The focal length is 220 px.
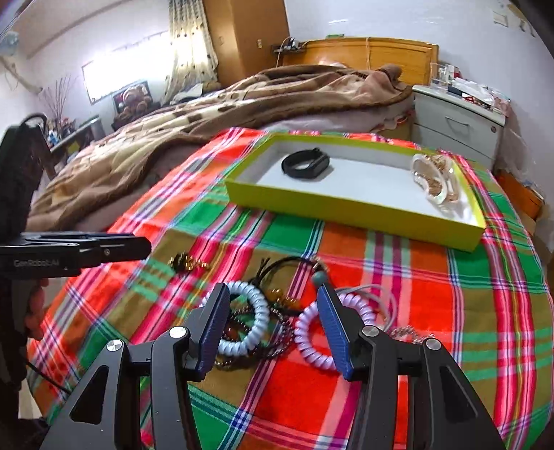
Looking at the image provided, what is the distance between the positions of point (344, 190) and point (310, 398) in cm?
21.3

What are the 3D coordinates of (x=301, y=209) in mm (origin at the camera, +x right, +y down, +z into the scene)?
(24, -15, 216)

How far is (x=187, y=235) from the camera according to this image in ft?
0.735

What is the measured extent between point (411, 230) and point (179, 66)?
2.701 m

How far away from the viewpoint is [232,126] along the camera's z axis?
0.559m

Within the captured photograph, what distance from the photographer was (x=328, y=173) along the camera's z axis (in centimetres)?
28.1

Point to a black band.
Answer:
(305,164)

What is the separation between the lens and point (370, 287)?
0.510 ft

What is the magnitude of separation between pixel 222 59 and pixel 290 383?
261.6cm

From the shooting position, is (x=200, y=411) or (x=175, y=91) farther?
(x=175, y=91)

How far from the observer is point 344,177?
0.271 metres

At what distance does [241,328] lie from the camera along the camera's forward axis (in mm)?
143

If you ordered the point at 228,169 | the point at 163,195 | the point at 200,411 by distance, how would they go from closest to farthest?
1. the point at 200,411
2. the point at 163,195
3. the point at 228,169

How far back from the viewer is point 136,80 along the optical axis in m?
1.692

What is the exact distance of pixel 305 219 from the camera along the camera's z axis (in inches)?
8.76

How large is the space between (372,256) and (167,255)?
0.644 feet

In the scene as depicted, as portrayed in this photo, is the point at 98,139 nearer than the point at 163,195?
No

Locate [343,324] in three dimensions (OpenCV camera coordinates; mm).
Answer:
(27, 39, 79)
